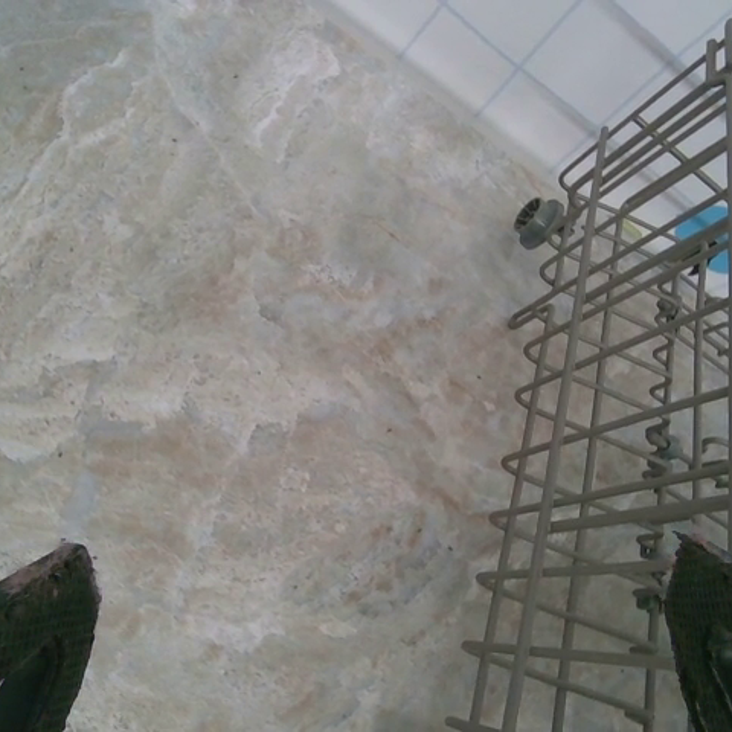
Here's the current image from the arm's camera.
does the dish rack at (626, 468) fall within 0.46m of gripper tips
Answer in JSON.
Answer: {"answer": true}
